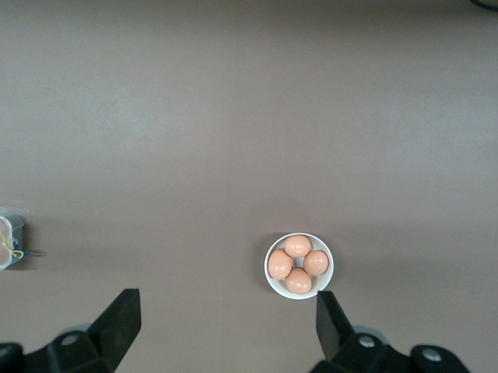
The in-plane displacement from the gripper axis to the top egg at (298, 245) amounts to 9.5 cm to the right and 7.8 cm down.
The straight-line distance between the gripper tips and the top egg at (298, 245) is 36.2 cm.
